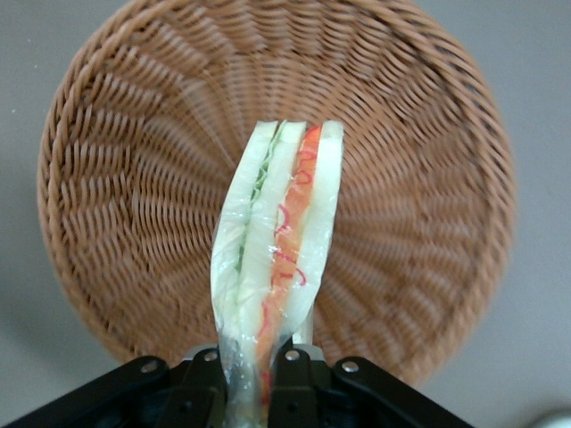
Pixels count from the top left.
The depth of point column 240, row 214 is 14 centimetres.
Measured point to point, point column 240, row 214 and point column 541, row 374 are 30 centimetres apart.
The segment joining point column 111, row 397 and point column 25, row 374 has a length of 31 centimetres.
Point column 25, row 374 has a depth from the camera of 32 centimetres.
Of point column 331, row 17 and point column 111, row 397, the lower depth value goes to point column 111, row 397.
